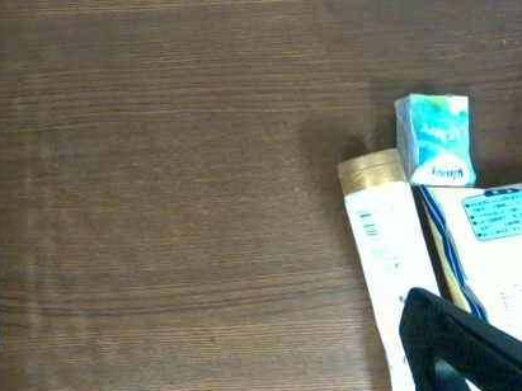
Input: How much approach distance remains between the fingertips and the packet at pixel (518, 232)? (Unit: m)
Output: Close to 0.177 meters.
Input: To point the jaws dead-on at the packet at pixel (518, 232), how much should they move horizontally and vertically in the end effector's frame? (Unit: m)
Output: Shift 0.232 meters to the right and 0.101 meters down.
